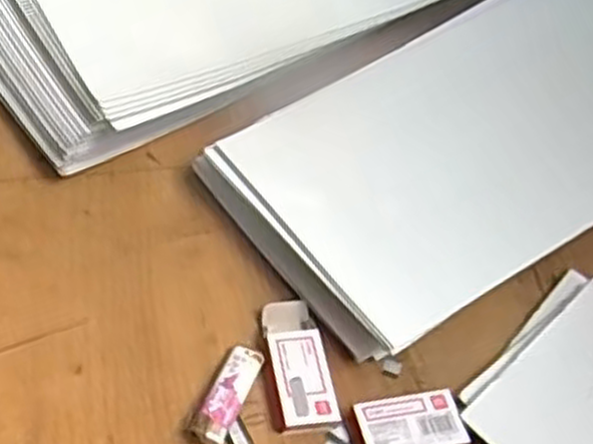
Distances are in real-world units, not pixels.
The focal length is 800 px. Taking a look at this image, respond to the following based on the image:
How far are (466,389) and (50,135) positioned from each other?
1.210ft

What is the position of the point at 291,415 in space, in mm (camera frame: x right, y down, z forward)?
(-5, 130, 544)

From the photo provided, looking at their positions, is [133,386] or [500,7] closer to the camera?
[133,386]

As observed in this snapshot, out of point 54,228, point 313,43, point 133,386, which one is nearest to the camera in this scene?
point 133,386

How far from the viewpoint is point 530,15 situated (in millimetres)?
782

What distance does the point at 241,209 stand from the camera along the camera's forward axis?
25.11 inches

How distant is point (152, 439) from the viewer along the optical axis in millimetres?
531

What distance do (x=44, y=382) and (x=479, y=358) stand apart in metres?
0.306

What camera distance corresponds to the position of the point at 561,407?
1.892 feet

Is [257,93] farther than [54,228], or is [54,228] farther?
[257,93]

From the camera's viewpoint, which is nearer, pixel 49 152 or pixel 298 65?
pixel 49 152

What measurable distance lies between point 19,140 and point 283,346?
0.967 ft

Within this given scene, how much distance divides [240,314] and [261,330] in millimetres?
19

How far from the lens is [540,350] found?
0.600 meters

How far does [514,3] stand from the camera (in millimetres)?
784

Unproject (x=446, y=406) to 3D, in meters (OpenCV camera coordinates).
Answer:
(0.097, 0.123, 0.562)

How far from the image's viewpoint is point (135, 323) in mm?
573

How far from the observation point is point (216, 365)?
56.5 centimetres

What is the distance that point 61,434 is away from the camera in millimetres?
518

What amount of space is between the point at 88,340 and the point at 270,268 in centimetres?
14.7

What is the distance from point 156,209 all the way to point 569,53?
0.408 meters

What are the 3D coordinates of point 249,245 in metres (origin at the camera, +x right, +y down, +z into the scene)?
(-0.038, 0.018, 0.625)

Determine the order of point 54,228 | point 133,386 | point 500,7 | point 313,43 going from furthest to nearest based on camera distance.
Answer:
point 500,7 > point 313,43 > point 54,228 > point 133,386
